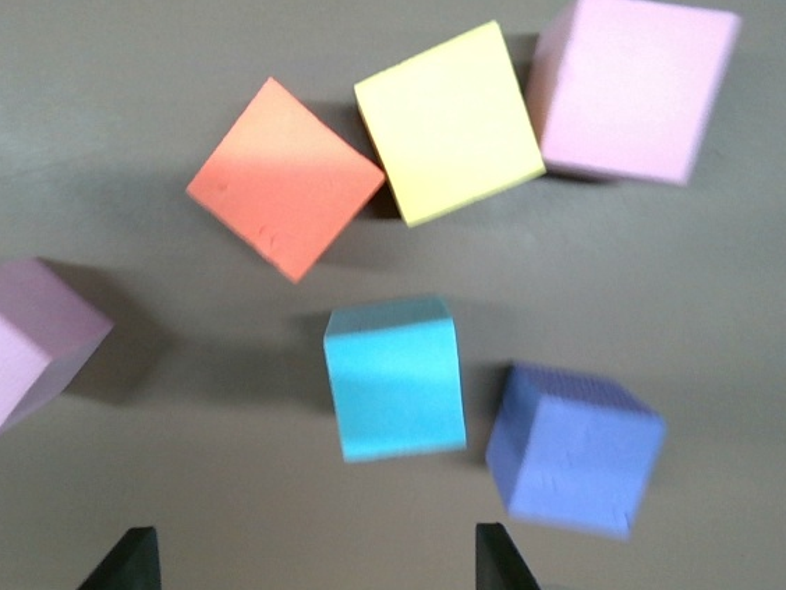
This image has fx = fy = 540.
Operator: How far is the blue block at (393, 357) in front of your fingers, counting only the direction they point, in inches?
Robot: 3.4 inches
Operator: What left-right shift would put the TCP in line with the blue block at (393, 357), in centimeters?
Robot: 2.9 centimeters right
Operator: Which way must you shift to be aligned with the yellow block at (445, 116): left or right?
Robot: Right
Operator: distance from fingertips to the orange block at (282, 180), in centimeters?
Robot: 14.2 centimeters
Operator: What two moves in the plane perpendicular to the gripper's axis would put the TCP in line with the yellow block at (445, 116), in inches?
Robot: 1.9 inches right / 5.5 inches up
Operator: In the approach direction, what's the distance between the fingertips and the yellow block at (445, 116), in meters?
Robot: 0.067 meters
